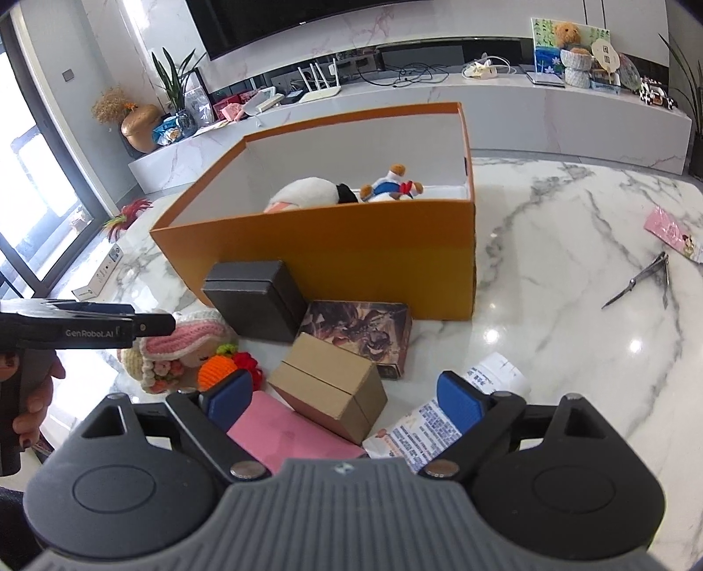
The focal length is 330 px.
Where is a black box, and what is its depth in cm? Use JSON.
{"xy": [255, 299], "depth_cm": 24.8}
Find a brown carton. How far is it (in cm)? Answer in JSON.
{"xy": [330, 389], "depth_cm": 18.6}
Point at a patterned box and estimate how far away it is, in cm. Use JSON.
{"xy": [360, 327], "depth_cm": 25.3}
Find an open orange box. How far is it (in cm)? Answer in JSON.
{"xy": [334, 259], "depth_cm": 24.1}
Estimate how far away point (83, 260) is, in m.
1.797
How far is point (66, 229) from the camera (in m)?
1.850
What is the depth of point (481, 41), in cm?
106.0
